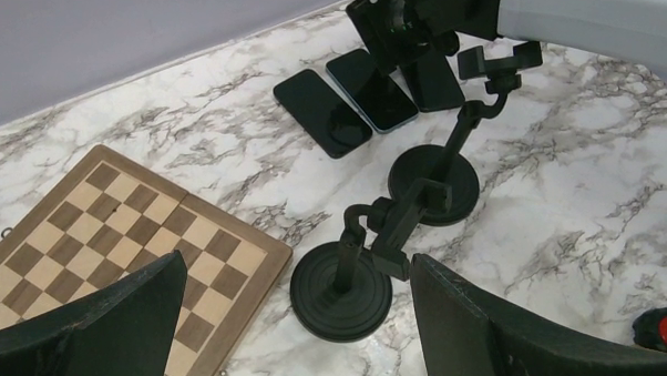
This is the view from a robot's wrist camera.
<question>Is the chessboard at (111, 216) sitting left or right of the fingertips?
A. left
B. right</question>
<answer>A. left</answer>
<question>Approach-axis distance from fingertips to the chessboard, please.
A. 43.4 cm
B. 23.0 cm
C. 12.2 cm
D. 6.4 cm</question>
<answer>B. 23.0 cm</answer>
